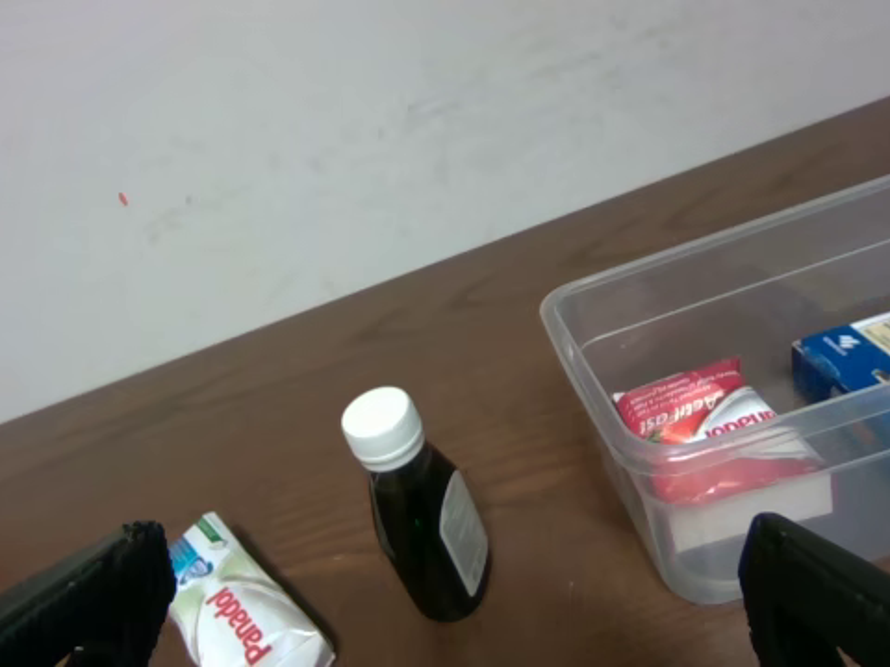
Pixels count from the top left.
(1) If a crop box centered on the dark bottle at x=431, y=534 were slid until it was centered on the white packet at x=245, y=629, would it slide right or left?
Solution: left
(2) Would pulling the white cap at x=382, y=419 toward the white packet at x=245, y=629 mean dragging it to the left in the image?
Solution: yes
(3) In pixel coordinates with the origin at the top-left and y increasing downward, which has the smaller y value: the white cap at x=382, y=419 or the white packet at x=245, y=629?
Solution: the white cap
